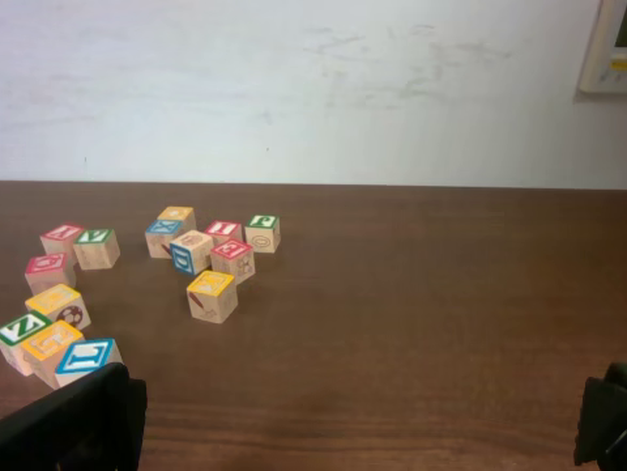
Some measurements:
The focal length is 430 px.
Between point (143, 213) and the blue cube located at (86, 359), which is nearer the lens?
the blue cube located at (86, 359)

Tell me whether point (65, 420) is closer to the camera than point (256, 140).
yes

How far from the camera would you say point (593, 185) is?
0.601 meters

Please report the distance between the lens and point (277, 258).
0.456 meters

Quick one: depth of point (72, 349)?
0.304 meters

